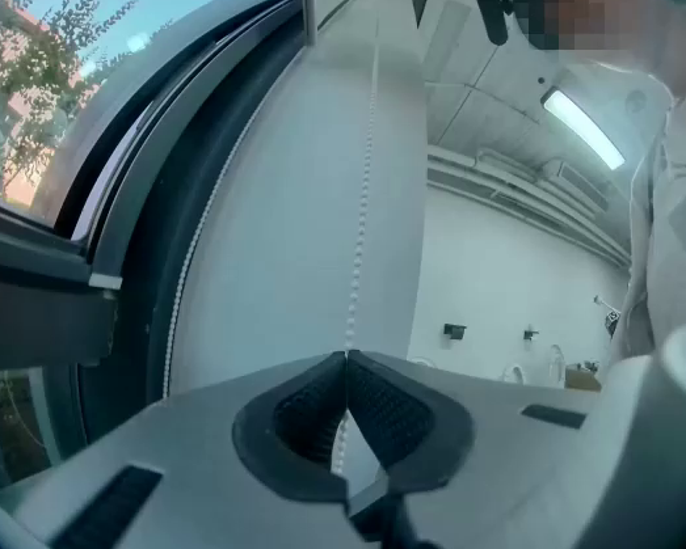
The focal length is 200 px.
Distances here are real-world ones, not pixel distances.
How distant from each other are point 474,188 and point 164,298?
98.05 inches

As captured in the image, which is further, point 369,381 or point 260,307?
point 260,307

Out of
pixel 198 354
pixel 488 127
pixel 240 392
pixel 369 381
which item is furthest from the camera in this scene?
pixel 488 127

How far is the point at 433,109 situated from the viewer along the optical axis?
1.31 metres

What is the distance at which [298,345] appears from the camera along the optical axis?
172 mm

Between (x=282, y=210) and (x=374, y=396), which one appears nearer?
(x=374, y=396)

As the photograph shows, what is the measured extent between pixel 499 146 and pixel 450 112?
2.145ft

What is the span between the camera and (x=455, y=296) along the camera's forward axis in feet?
5.71

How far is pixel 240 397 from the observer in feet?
0.21

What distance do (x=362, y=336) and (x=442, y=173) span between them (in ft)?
7.00

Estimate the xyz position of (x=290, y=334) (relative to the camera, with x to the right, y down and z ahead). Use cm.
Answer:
(-4.7, 5.5, 17.3)

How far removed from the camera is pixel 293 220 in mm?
188

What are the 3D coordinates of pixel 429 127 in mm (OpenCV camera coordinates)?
(843, -1401, 1525)

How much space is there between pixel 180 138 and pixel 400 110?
0.903ft

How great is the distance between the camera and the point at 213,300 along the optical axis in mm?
177

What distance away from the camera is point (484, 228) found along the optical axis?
74.25 inches

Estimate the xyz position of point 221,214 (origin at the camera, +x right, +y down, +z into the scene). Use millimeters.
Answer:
(-130, -63, 185)

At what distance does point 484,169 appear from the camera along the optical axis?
1.45m

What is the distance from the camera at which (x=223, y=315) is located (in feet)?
0.58

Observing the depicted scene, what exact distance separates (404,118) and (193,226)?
0.927ft

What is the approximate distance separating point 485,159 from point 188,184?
221.6 cm

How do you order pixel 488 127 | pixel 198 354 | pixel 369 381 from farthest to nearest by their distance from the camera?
pixel 488 127, pixel 198 354, pixel 369 381

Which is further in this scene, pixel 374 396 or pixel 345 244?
pixel 345 244
